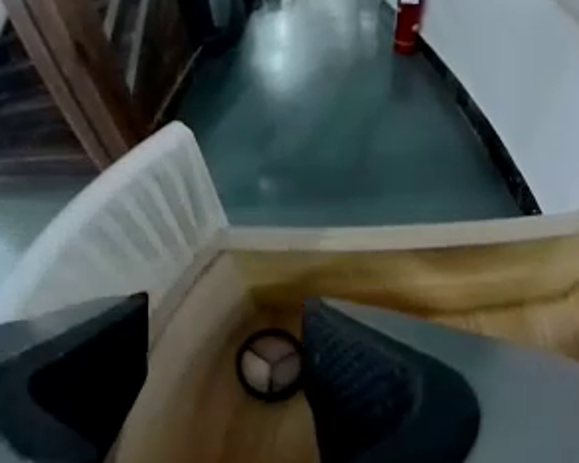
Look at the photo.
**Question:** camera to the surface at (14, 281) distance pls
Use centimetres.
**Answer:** 8.1 cm

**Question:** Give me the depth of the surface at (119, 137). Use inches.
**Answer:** 28.4 in

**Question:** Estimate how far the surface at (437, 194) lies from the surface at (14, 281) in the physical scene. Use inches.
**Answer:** 43.6 in

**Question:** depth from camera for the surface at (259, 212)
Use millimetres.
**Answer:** 1041 mm

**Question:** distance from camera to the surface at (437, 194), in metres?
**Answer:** 1.001 m

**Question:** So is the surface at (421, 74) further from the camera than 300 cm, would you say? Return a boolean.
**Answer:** false

